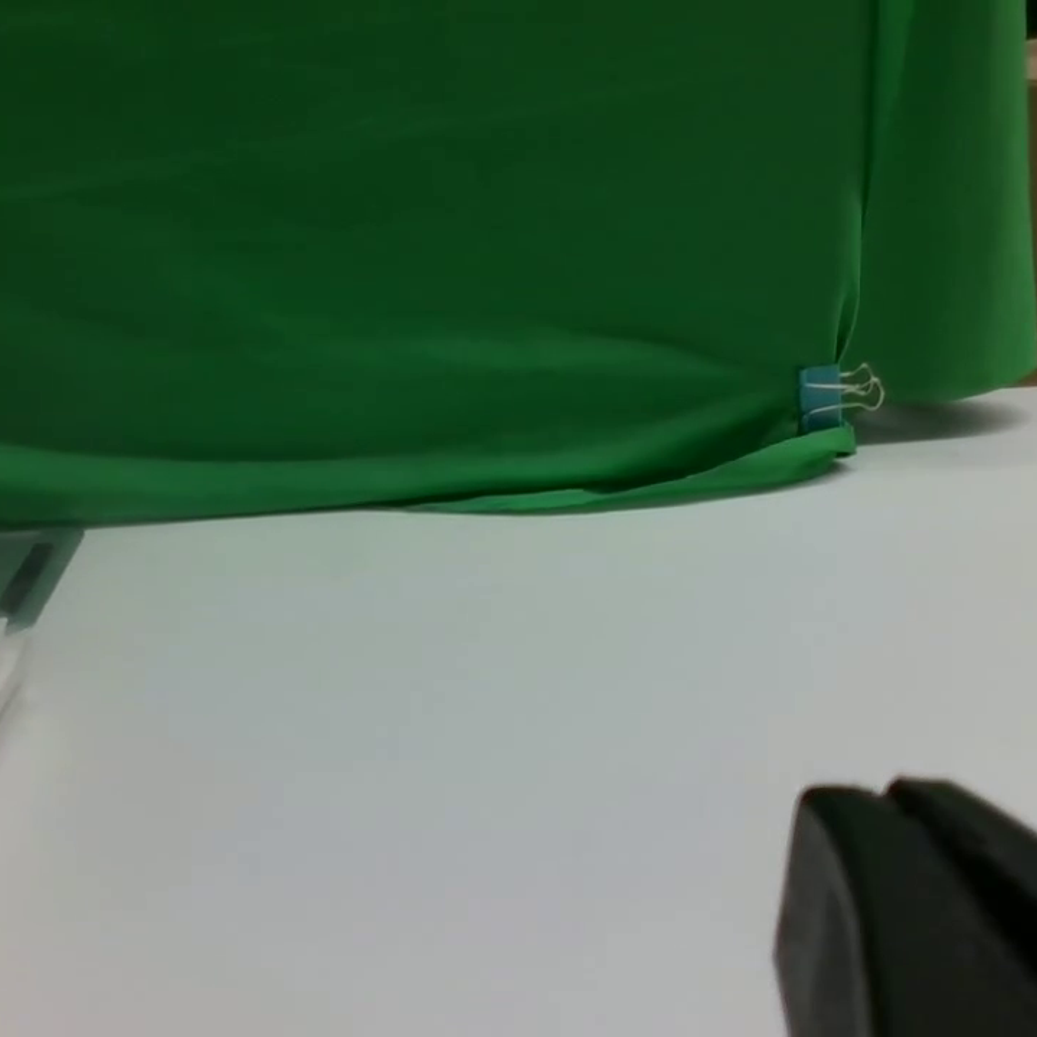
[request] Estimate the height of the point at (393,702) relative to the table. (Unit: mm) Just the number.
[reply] 0
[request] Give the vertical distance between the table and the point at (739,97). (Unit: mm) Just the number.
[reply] 175
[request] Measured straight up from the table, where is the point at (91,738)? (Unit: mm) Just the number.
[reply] 0
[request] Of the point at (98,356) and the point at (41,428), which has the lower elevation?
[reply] point at (41,428)
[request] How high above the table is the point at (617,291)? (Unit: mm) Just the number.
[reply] 94
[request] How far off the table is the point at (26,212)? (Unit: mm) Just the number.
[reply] 155
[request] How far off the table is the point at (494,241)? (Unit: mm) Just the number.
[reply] 122
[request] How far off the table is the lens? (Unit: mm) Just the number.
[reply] 258
